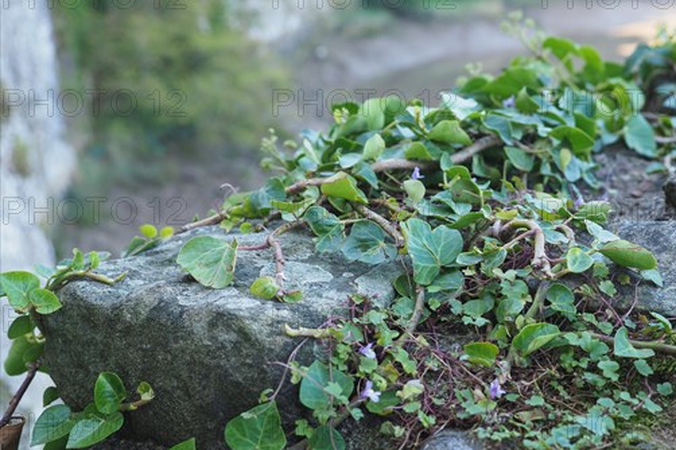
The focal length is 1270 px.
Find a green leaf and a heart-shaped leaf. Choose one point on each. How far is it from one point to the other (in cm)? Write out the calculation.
Green leaf: at (431, 248), depth ≈ 106.9 cm
Heart-shaped leaf: at (257, 431), depth ≈ 97.3 cm
Difference across the image ≈ 19.7 cm
Depth difference = 106.9 - 97.3 = 9.6 cm
Total distance = √(difference across the image² + depth difference²) = √(19.7² + 9.6²) = 21.9 cm
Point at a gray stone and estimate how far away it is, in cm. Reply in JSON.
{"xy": [198, 336], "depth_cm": 102.2}
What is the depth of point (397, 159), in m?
1.213
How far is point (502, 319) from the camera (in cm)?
103.6
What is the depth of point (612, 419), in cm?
95.8
